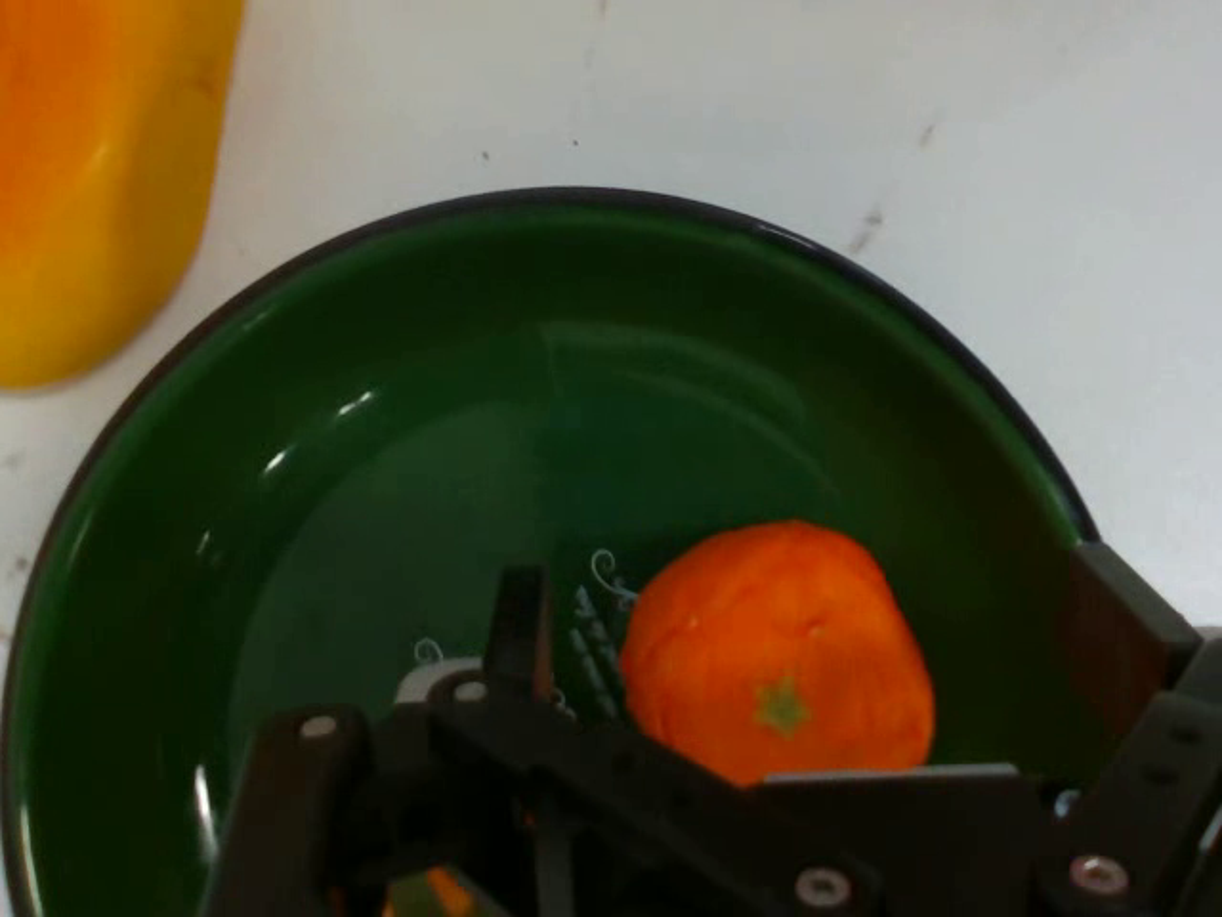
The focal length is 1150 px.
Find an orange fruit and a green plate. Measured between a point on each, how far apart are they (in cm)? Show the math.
Orange fruit: pixel (781, 652), depth ≈ 21.2 cm
Green plate: pixel (289, 402), depth ≈ 24.5 cm
Offset in the image plane ≈ 11.0 cm
Depth offset = 24.5 - 21.2 = 3.3 cm
Distance = sqrt(offset in the image plane^2 + depth offset^2) = sqrt(11.0^2 + 3.3^2) = 11.5 cm
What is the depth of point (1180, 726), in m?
0.12
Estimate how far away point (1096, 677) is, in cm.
17.3
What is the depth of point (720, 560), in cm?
22.1
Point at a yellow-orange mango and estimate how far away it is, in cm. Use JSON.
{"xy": [94, 172], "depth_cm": 22.4}
